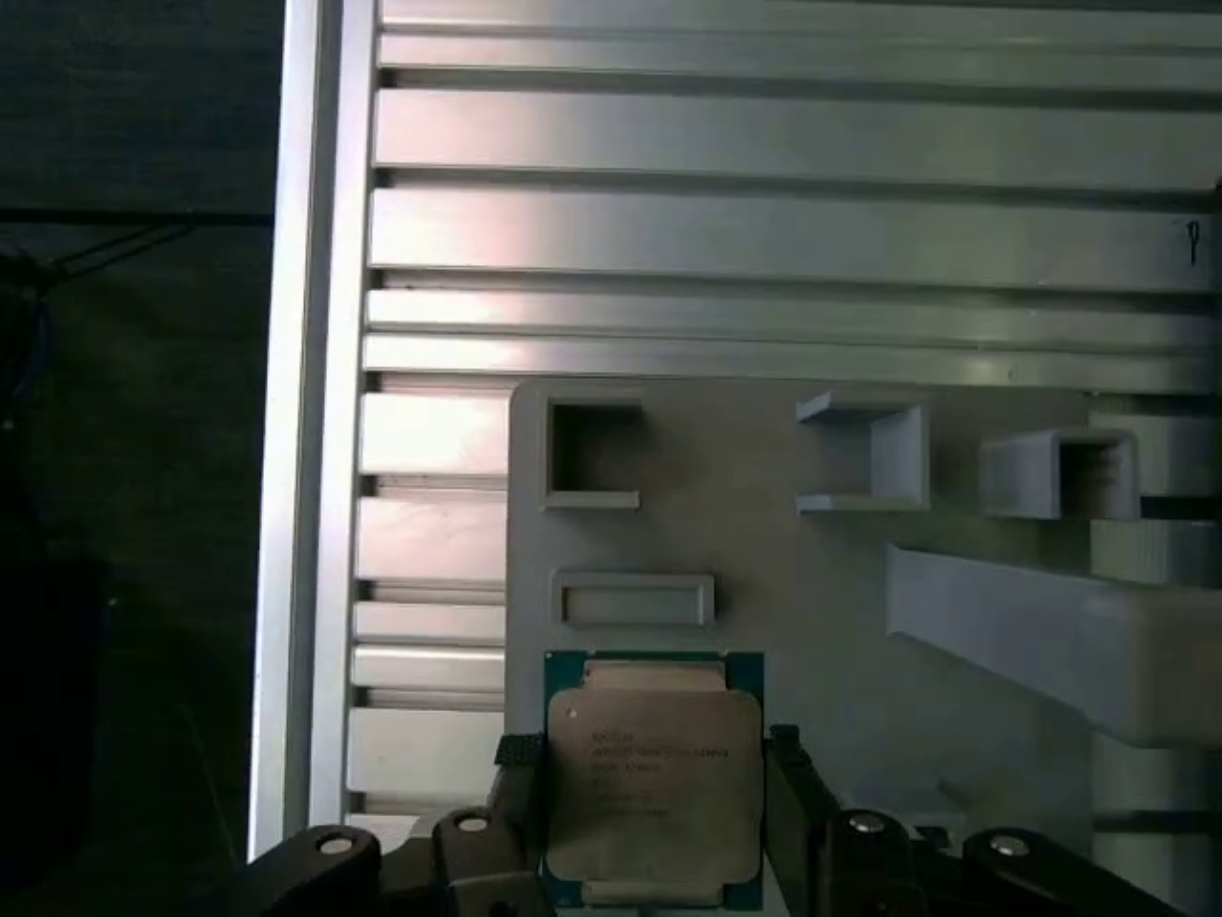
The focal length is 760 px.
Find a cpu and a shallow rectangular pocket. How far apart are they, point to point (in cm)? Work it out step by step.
Cpu: at (657, 784), depth ~ 14.9 cm
Shallow rectangular pocket: at (632, 600), depth ~ 27.0 cm
Difference in the image plane ~ 1.5 cm
Depth difference = 27.0 - 14.9 = 12.1 cm
Total distance = sqrt(difference in the image plane**2 + depth difference**2) = sqrt(1.5**2 + 12.1**2) = 12.2 cm
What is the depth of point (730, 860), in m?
0.15
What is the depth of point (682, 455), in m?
0.28
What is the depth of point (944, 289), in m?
0.29
